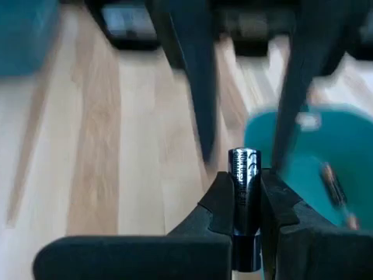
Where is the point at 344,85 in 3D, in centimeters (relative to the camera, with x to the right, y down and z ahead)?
(26.0, -8.9, 39.1)

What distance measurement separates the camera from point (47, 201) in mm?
256

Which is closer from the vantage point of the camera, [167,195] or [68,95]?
[167,195]

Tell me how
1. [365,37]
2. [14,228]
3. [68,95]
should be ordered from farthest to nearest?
[68,95] > [14,228] > [365,37]

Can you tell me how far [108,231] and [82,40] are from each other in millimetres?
301

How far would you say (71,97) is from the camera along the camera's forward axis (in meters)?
0.34

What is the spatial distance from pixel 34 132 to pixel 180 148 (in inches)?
6.54

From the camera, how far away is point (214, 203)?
7.5cm

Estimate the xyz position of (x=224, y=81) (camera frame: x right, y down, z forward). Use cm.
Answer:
(5.8, -8.8, 37.4)

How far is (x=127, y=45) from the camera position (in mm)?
167

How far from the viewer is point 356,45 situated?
135 mm

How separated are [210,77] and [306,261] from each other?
0.09 m

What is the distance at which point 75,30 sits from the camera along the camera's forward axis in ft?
1.37

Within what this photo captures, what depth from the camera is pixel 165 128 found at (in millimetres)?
317

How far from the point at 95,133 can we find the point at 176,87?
0.410 feet

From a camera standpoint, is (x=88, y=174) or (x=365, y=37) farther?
(x=88, y=174)

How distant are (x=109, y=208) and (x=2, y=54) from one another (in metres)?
0.22

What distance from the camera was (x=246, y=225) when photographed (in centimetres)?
9.2

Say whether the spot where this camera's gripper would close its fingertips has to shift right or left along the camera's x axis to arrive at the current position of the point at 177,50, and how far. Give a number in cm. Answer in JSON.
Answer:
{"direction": "left", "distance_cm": 2.5}

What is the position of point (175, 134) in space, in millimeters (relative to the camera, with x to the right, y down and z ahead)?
(-13, -6, 312)

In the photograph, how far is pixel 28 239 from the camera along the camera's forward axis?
0.23 metres

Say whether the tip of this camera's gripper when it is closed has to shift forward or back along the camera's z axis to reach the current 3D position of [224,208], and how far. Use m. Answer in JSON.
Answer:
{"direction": "back", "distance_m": 0.036}

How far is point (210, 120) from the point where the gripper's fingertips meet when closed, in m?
0.03

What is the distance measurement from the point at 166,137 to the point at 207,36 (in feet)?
0.67

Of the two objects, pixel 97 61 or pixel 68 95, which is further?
pixel 97 61

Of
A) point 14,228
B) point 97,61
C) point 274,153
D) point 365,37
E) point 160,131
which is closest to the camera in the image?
point 274,153

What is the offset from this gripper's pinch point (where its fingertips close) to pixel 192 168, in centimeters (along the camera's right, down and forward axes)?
(-1.3, 1.3, 17.8)
